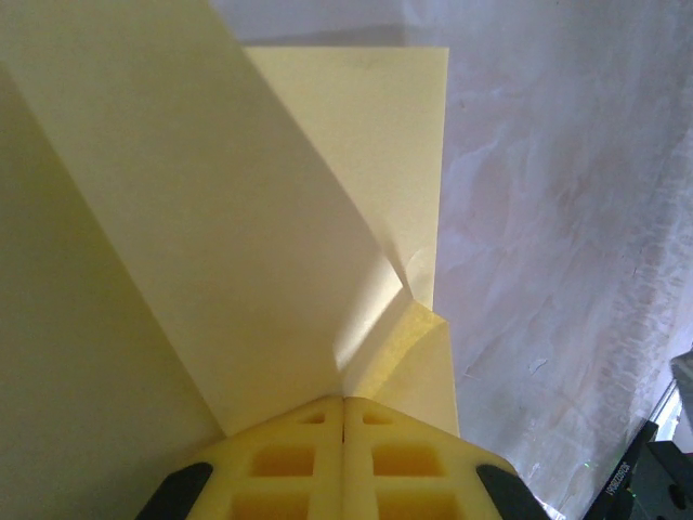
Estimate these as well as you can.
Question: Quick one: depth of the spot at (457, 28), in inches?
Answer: 3.4 inches

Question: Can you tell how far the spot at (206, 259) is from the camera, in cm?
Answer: 6.4 centimetres

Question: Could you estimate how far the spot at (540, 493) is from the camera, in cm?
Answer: 22.7 centimetres

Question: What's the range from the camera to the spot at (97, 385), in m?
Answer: 0.058 metres

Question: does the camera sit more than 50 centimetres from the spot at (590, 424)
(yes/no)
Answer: No

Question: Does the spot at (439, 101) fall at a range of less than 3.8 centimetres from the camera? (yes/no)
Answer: No

